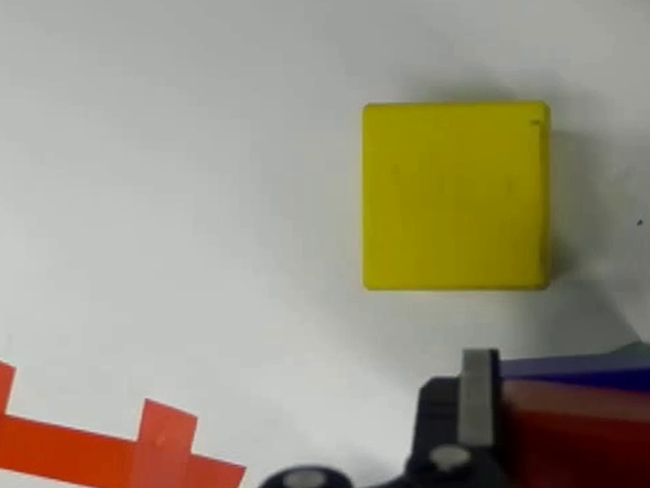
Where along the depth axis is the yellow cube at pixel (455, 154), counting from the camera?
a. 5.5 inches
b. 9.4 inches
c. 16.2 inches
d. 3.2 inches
b

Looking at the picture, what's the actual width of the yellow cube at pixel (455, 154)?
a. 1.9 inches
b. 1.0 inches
a

